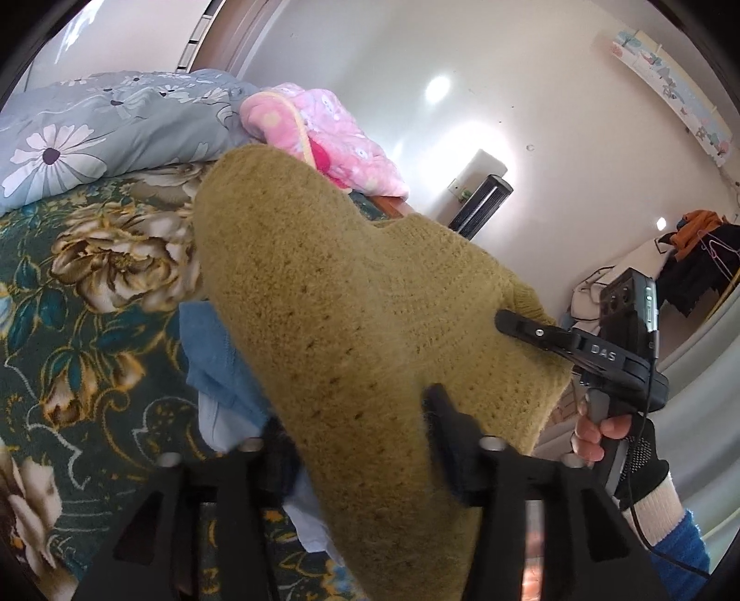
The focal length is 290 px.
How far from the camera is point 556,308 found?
1413mm

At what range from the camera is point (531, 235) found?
1.377 metres

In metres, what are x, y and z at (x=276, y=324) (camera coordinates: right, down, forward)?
(-0.031, 0.002, 0.092)

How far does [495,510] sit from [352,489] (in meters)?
0.045

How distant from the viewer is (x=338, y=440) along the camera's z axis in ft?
0.267

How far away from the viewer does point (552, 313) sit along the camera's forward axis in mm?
1434

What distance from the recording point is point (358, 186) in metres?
0.572

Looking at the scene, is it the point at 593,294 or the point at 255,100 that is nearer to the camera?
the point at 255,100

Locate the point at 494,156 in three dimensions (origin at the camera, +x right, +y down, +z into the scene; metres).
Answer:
(0.727, -0.940, 1.326)

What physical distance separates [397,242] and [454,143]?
166.3 cm

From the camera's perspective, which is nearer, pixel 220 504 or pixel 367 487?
pixel 220 504

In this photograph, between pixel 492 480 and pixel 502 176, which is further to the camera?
pixel 502 176

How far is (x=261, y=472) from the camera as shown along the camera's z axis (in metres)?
0.070

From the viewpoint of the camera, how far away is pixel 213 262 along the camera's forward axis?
0.329 feet

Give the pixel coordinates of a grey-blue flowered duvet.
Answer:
[102, 134]

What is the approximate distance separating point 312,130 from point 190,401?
523mm

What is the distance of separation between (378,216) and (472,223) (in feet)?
3.260

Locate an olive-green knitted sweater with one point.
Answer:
[352,305]

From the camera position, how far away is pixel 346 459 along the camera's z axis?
8.0 cm
